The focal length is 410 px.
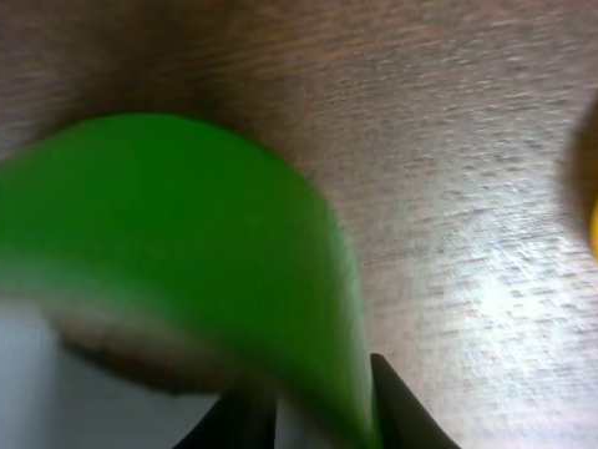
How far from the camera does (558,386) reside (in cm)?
11.6

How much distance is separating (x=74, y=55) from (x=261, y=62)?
0.112 ft

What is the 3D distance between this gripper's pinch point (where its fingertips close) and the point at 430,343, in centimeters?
3.4

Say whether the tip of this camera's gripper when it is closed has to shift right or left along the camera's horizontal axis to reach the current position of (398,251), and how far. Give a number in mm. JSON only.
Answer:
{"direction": "right", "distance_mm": 18}

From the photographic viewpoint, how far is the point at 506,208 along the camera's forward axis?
0.288 ft

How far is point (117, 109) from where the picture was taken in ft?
0.263

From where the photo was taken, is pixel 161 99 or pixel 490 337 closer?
pixel 161 99

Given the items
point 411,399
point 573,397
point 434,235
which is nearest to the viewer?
point 411,399

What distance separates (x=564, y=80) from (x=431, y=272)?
0.049 meters

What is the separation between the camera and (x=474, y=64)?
7.3 cm

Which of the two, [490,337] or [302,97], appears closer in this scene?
[302,97]

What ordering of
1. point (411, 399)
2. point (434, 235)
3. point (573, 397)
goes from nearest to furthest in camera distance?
1. point (411, 399)
2. point (434, 235)
3. point (573, 397)

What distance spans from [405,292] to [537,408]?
6.5 centimetres

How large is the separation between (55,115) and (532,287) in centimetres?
11.4

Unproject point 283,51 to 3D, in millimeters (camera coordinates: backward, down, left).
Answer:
(-74, -32, 3)

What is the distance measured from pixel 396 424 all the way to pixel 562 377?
83 mm

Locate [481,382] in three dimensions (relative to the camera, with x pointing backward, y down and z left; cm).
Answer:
(-11.5, 4.6, -5.4)

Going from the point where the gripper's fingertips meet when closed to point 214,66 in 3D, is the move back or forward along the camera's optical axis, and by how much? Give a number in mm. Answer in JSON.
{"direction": "back", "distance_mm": 19}

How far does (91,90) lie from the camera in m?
0.079

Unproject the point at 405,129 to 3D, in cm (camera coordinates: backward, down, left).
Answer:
(-8.0, -1.9, -2.1)

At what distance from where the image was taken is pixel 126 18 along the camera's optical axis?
0.072 m

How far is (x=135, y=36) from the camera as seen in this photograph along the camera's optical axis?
0.242 feet

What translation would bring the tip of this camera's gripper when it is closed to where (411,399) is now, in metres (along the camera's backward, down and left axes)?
(0.026, -0.004, -0.015)

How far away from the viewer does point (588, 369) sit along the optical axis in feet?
0.367

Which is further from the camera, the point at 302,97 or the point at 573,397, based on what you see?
the point at 573,397

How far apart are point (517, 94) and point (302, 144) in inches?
1.70

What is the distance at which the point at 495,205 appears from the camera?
3.44 inches
